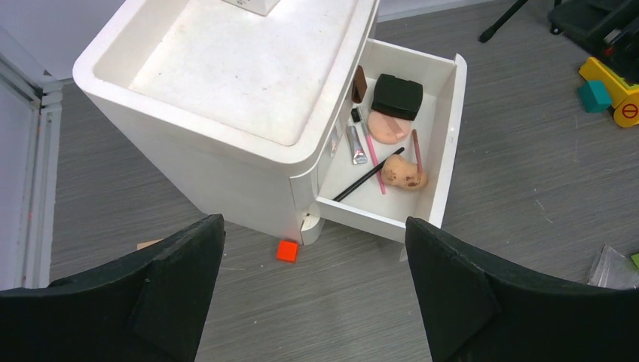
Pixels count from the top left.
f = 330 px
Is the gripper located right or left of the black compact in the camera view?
Left.
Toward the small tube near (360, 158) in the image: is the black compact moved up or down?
Down.
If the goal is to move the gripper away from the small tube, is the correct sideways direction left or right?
Left.
